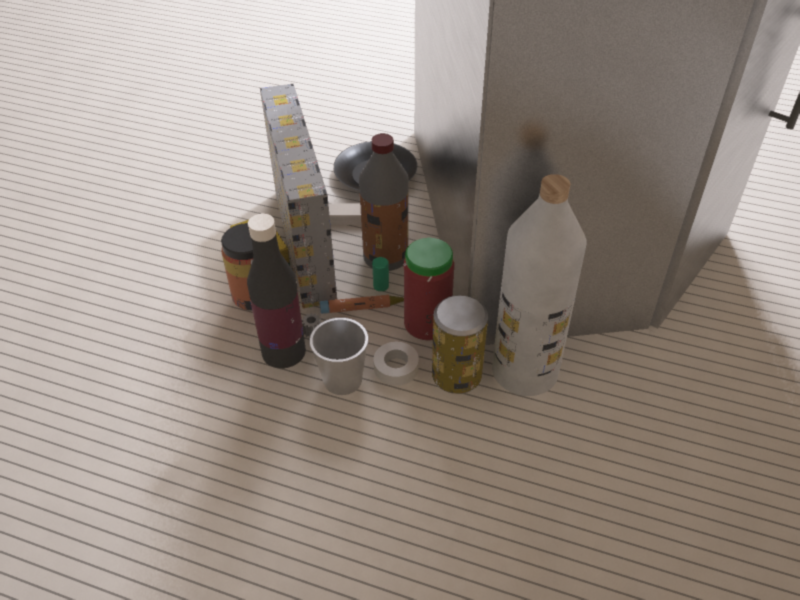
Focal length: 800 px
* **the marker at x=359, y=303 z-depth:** 113.4 cm
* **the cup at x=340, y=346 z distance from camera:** 105.2 cm
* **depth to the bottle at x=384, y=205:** 111.0 cm
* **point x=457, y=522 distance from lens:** 91.6 cm
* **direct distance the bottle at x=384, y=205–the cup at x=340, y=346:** 20.7 cm
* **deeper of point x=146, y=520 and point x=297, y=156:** point x=297, y=156
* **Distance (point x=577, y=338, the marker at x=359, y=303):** 30.6 cm
